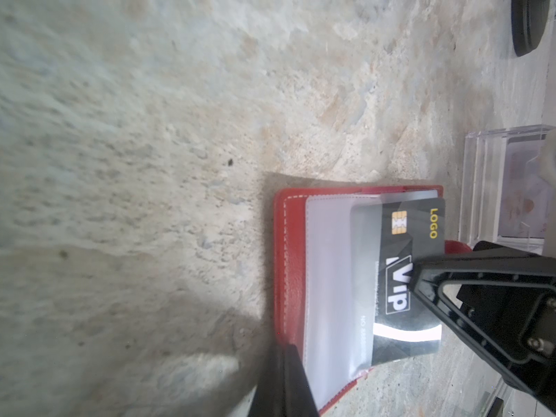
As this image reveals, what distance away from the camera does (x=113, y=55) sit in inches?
2.26

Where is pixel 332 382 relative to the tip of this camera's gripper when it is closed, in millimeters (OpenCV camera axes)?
(26, 23, 16)

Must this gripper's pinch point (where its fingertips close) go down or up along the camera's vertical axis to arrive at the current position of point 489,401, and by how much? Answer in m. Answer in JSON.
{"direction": "down", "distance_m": 0.268}

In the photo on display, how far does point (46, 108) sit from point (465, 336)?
203 millimetres

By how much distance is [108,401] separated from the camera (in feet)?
0.193

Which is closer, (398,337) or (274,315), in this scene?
(274,315)

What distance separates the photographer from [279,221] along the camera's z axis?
3.41 inches

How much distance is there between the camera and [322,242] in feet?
0.327

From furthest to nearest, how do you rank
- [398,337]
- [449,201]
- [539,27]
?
[539,27], [449,201], [398,337]

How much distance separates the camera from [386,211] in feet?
0.412

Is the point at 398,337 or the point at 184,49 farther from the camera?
the point at 398,337

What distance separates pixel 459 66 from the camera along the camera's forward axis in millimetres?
194

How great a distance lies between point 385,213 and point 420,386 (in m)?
0.170

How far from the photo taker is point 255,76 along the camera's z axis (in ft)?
0.264

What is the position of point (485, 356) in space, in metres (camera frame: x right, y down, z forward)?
(0.124, 0.082, 0.132)

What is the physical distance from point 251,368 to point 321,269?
1.78 inches

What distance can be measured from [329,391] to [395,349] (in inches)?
2.12

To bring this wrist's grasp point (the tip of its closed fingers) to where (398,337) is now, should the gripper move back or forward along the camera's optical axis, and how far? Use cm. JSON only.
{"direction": "forward", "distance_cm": 4.4}

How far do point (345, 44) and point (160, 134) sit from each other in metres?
0.090

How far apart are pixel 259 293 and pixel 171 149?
0.178ft

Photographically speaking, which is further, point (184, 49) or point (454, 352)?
point (454, 352)

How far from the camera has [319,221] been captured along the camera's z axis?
0.098 meters

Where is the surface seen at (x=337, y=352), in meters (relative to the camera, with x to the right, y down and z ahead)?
(0.029, 0.065, 0.109)

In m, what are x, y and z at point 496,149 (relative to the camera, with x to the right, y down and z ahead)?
(0.208, -0.052, 0.220)

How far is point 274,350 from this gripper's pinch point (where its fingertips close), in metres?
0.009

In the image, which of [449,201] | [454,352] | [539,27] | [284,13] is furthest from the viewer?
[539,27]

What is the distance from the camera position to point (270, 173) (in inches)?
3.38
